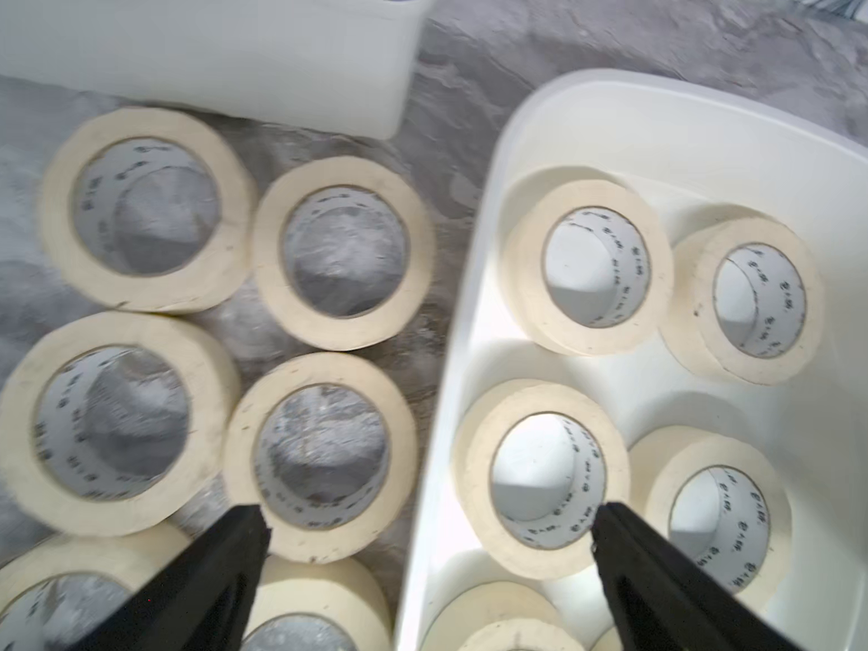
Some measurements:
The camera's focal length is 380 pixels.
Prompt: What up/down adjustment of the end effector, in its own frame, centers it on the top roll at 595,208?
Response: up 3.1cm

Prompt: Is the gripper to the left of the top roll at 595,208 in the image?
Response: yes

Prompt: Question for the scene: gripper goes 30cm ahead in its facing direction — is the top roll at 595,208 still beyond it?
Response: no

